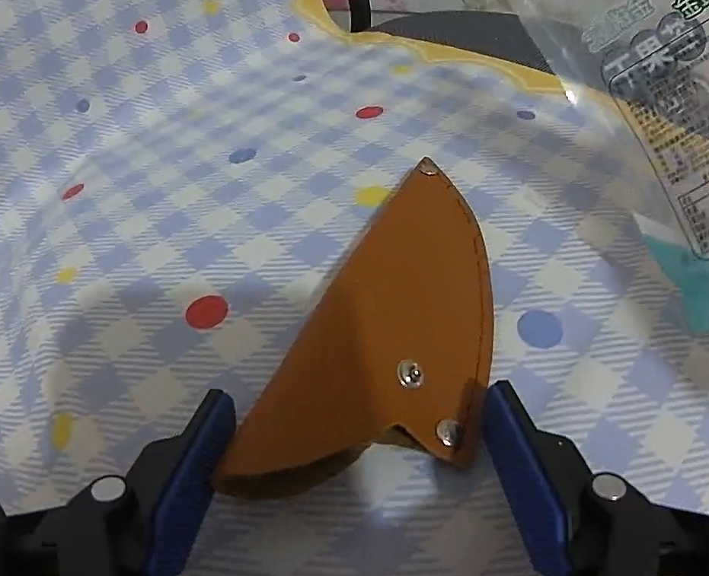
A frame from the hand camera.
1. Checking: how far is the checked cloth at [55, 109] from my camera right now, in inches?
9.6 inches
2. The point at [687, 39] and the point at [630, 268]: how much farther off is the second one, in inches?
1.7 inches
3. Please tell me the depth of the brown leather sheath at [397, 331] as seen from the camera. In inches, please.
5.0 inches
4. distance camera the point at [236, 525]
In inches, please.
4.1 inches
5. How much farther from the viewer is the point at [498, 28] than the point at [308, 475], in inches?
7.4 inches
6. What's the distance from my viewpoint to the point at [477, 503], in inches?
4.2 inches
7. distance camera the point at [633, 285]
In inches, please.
5.8 inches
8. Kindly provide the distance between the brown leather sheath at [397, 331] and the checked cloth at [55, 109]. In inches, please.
10.5 inches
